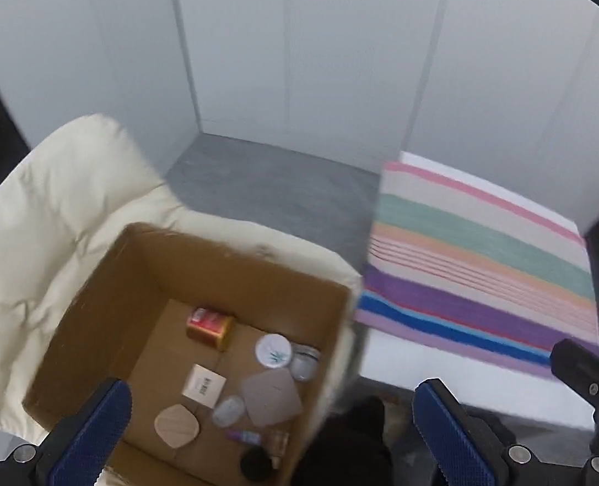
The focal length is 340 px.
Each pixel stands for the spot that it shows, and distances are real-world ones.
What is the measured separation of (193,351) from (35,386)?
0.902 ft

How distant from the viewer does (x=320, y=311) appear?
414 mm

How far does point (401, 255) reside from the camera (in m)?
0.598

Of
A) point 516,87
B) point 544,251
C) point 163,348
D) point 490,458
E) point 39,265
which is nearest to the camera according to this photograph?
point 490,458

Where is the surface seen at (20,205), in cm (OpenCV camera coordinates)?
(-39.7, -7.1, 36.4)

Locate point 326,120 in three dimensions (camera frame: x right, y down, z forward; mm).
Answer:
(109, -474, 1243)

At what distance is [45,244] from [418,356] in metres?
0.605

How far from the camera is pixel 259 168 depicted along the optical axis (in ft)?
4.441

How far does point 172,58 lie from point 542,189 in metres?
1.495

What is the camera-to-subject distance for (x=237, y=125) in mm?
1401

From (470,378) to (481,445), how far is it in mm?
494

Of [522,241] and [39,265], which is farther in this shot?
[522,241]

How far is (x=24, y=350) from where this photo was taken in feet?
1.178

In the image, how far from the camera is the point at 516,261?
2.004 ft

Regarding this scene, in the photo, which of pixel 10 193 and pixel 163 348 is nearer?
pixel 10 193

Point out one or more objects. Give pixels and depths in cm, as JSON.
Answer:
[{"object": "striped cloth", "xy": [483, 271], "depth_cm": 58.9}, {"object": "cream chair", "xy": [15, 255], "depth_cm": 35.8}, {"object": "cardboard box", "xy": [97, 310], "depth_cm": 37.5}]

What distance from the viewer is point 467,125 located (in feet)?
3.386

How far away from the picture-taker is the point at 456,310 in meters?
0.539
